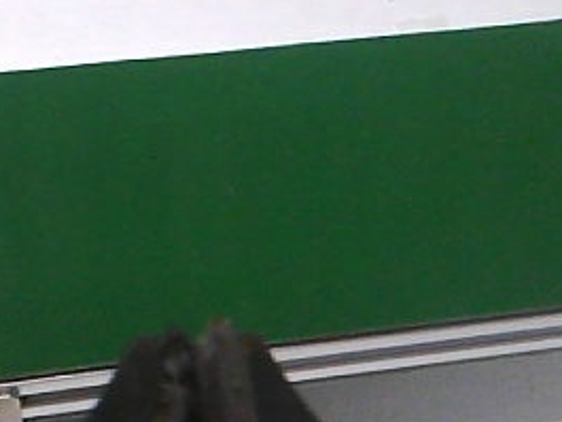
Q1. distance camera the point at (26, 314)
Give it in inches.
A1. Relative to the camera, the point at (26, 314) sits at a depth of 13 inches.

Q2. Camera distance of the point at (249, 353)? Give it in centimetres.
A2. The depth of the point at (249, 353) is 10 centimetres.

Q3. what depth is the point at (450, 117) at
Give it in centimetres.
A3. The z-distance from the camera to the point at (450, 117) is 41 centimetres.

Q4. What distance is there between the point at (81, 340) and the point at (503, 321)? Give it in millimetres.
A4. The vector from the point at (81, 340) to the point at (503, 321) has a length of 137 millimetres.

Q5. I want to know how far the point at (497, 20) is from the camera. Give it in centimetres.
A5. Relative to the camera, the point at (497, 20) sits at a depth of 58 centimetres.

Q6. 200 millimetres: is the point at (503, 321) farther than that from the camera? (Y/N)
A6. Y

